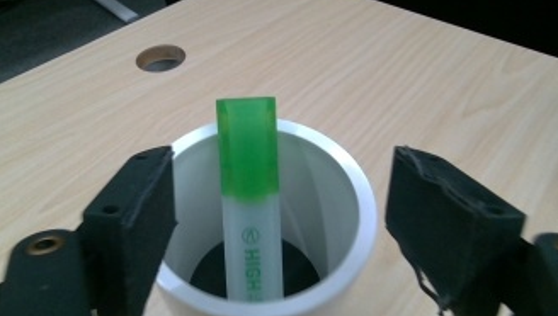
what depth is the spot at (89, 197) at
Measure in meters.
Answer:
Approximately 0.245 meters
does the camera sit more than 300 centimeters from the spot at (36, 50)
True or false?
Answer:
False
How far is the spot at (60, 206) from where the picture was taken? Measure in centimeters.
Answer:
Approximately 23.9 centimeters
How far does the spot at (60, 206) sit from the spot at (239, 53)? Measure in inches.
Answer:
Approximately 8.7 inches
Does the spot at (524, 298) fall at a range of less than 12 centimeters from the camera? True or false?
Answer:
True
